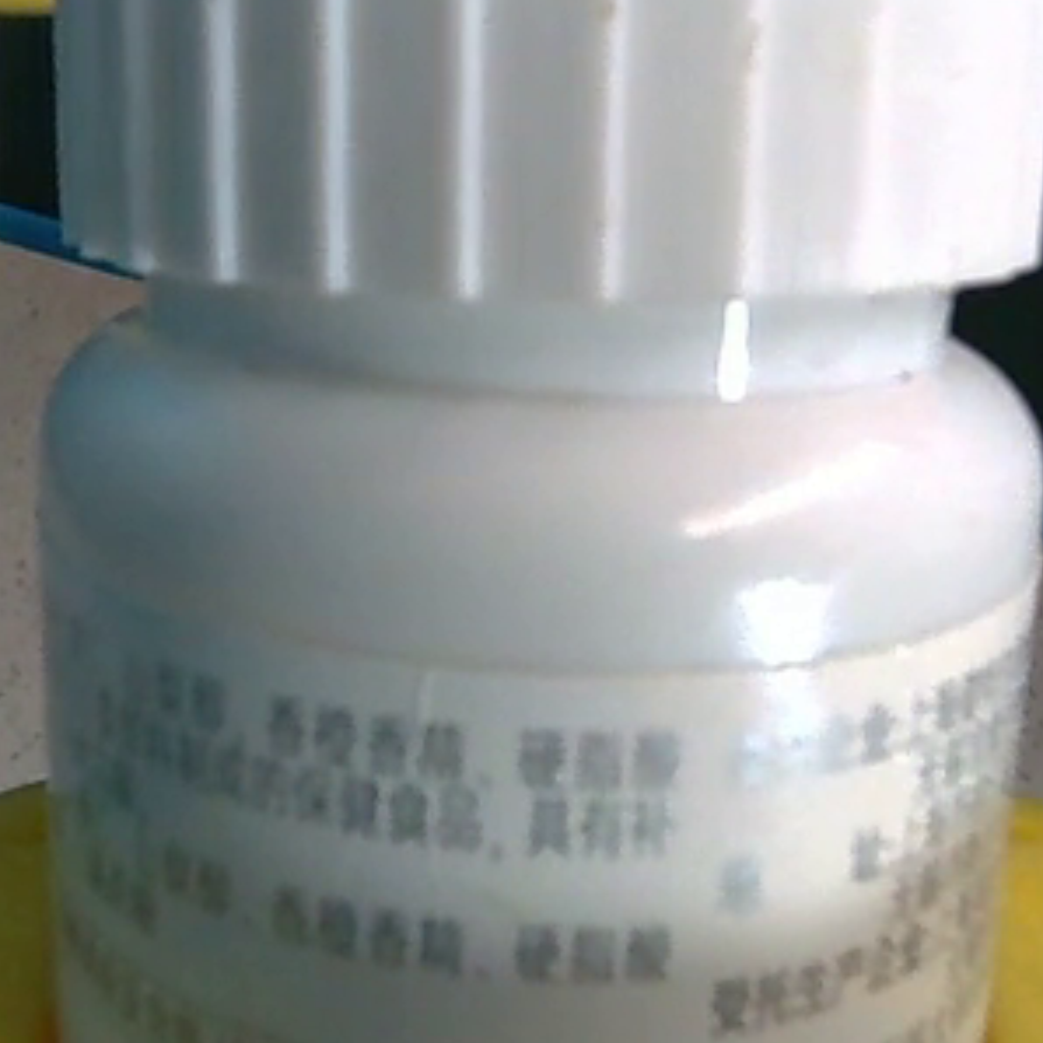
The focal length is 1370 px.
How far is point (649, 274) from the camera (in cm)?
5.0
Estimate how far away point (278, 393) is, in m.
0.053
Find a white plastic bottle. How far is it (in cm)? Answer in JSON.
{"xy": [540, 509], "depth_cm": 5.0}
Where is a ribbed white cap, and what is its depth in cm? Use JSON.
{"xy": [449, 40], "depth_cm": 4.9}
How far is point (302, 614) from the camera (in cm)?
5.1
